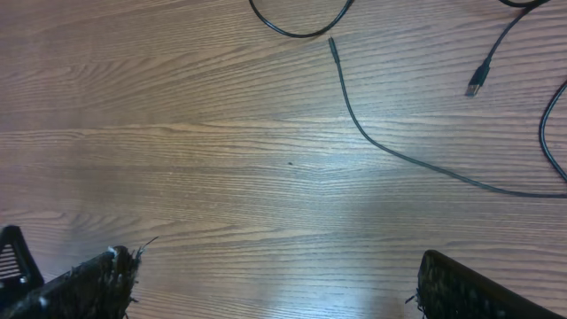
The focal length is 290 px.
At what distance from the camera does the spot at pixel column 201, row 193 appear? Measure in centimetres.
Roughly 47.1cm
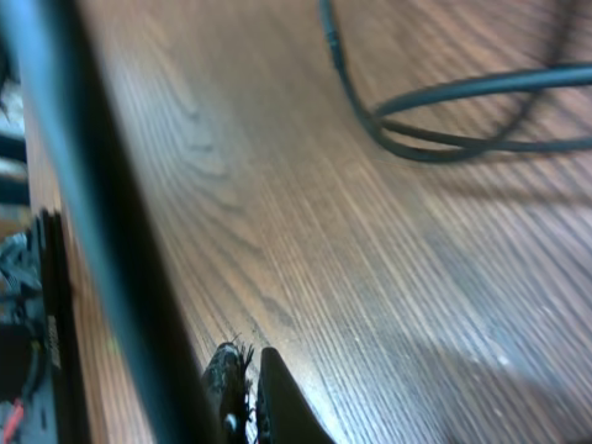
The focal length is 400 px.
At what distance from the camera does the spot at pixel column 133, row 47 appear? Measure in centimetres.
Roughly 39.4cm
